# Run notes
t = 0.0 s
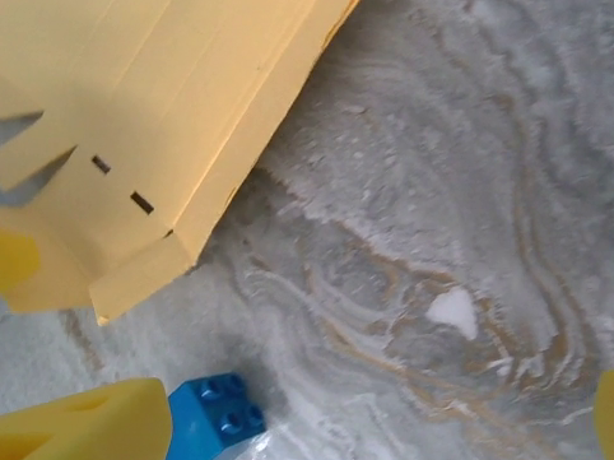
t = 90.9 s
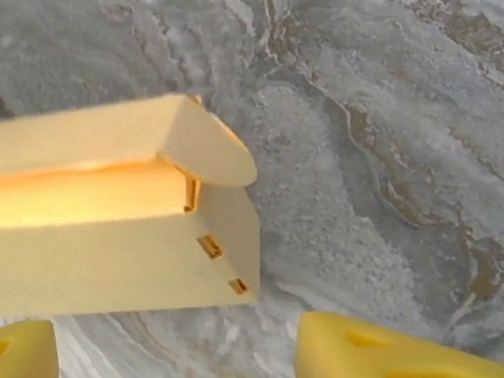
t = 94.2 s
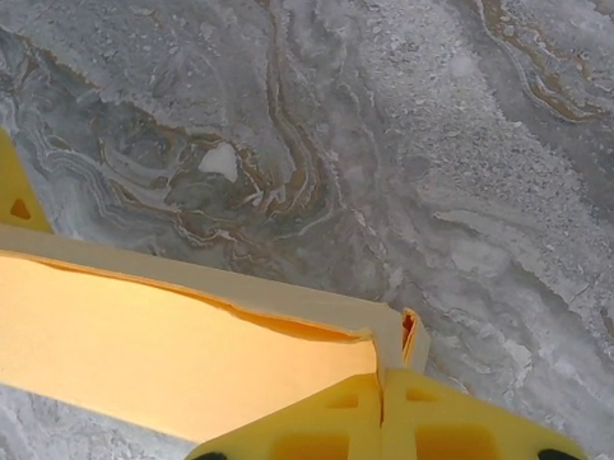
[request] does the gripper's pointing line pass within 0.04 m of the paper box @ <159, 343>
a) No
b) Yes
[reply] a
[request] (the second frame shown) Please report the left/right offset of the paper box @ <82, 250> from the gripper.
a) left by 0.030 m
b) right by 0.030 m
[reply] a
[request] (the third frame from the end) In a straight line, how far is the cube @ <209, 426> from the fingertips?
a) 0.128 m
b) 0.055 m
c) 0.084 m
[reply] a
